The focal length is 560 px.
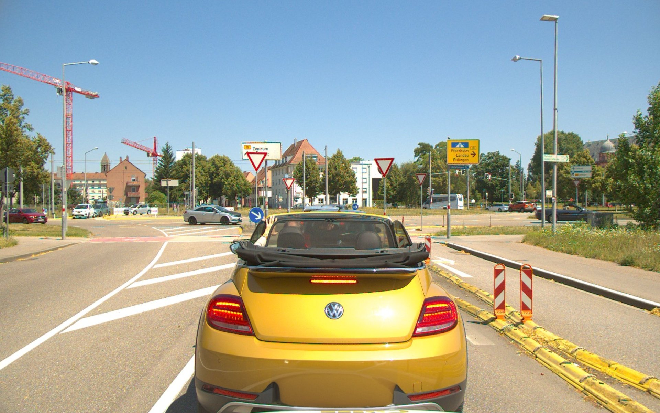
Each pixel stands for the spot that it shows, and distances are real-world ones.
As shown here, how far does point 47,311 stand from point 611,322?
8061 mm

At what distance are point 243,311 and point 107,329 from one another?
4175 millimetres

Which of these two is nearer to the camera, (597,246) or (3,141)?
(597,246)

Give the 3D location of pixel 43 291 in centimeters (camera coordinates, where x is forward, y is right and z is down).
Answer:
(1045, -550, 158)

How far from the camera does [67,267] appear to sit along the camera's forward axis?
583 inches

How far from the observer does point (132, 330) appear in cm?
682

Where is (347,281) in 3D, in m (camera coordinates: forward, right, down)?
(3.52, 0.08, 0.48)

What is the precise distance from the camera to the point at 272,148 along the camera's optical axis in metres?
25.5

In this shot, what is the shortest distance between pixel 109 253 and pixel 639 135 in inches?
863

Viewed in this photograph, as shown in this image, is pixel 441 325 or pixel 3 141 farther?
pixel 3 141

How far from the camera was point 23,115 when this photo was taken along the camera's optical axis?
36049mm

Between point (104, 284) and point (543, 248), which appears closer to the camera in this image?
point (104, 284)

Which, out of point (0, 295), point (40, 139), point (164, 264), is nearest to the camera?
point (0, 295)

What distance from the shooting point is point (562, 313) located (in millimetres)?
8082

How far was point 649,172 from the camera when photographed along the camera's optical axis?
2327 centimetres

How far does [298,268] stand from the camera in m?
3.60

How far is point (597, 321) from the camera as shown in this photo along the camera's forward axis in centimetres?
751

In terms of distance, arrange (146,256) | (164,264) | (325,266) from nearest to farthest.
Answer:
1. (325,266)
2. (164,264)
3. (146,256)

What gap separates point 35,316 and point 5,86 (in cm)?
3378

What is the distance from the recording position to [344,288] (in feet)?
11.2

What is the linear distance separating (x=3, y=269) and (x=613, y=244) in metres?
17.0

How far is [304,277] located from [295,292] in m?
0.10

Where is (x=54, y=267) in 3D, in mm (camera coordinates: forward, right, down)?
(14905, -7553, 1649)
